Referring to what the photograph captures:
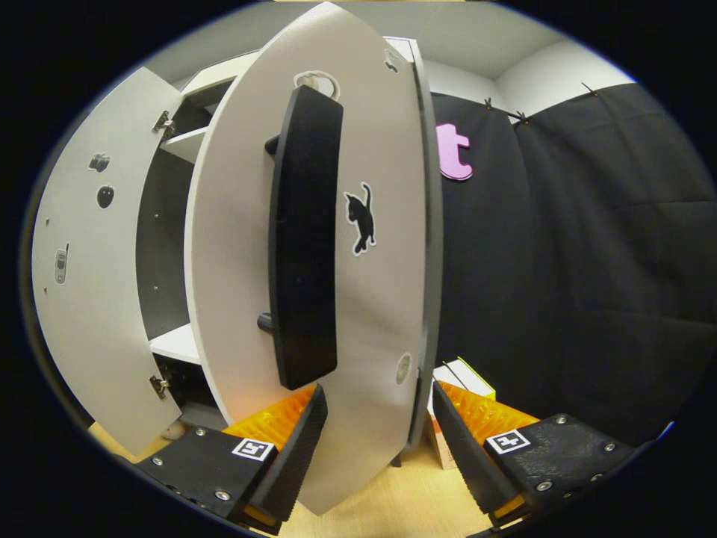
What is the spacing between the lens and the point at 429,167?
28.4 centimetres

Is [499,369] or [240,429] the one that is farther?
[499,369]

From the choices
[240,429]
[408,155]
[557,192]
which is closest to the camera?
[240,429]

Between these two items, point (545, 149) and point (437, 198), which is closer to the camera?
point (437, 198)

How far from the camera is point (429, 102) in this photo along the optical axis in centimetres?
27.9

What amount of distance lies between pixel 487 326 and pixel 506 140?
0.91m

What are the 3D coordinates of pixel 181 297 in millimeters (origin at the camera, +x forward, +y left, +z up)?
(456, 433, -73)

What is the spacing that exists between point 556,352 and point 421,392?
0.75 m

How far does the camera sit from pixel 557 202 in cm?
64.2

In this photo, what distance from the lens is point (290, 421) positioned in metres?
0.09

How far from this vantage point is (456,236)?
0.78 metres

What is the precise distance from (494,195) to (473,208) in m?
0.12

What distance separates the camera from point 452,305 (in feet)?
2.55

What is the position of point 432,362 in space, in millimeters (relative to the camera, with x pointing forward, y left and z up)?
(298, -103, -150)

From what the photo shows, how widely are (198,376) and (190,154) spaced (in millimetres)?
622

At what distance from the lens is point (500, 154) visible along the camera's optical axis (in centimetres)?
75.1

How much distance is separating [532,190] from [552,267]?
36.9cm

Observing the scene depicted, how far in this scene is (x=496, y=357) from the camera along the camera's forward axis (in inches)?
29.56

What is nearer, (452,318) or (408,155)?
(408,155)

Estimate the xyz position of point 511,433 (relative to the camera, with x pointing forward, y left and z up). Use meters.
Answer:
(0.057, -0.061, -0.075)

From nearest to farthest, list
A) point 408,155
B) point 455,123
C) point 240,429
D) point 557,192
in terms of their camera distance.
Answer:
1. point 240,429
2. point 408,155
3. point 557,192
4. point 455,123

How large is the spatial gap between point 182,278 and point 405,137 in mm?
573

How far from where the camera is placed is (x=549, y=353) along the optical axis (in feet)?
2.11
